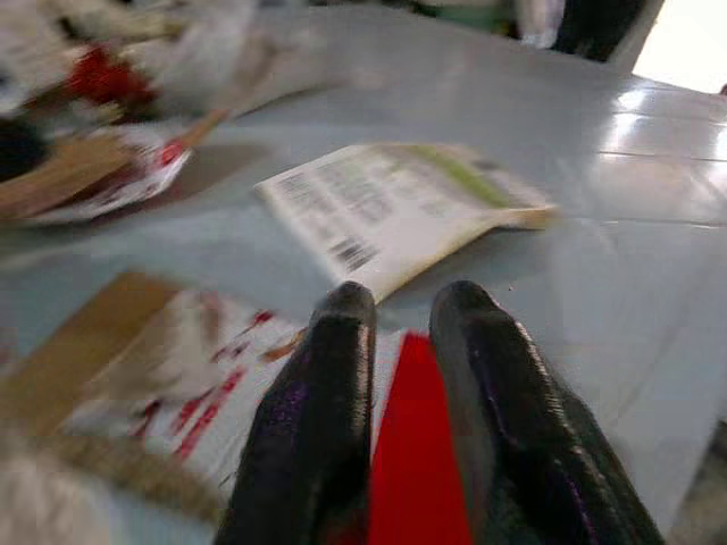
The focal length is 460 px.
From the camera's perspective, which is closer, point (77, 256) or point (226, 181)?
point (77, 256)

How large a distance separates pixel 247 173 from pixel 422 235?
0.416 feet

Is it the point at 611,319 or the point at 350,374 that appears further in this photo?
the point at 611,319

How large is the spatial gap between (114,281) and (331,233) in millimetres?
98

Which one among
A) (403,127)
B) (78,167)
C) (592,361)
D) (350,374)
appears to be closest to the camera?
(350,374)

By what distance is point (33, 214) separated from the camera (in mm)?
218

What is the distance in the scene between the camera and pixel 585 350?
198 mm

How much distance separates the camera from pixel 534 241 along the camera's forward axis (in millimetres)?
260

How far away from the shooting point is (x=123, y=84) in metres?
0.31

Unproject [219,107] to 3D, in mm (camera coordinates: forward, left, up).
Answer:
(347, 106, 117)

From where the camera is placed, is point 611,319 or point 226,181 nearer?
point 611,319

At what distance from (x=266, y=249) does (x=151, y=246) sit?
0.174 feet

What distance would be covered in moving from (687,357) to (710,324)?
3.4 cm

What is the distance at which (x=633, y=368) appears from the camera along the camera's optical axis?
0.19 meters

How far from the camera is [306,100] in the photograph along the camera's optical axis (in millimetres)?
397

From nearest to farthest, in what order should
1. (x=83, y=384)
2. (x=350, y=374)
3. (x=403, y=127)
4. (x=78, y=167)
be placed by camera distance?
(x=350, y=374)
(x=83, y=384)
(x=78, y=167)
(x=403, y=127)

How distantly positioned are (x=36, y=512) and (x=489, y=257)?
20.6 centimetres

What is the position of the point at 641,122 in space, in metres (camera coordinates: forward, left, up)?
(0.470, -0.285, 0.144)

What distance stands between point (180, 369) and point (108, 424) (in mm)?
28

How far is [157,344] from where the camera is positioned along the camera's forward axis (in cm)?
17.1

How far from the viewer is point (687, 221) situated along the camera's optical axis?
12.00 inches

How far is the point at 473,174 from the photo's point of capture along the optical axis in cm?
28.2

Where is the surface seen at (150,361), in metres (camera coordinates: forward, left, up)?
(0.164, 0.075, -0.035)
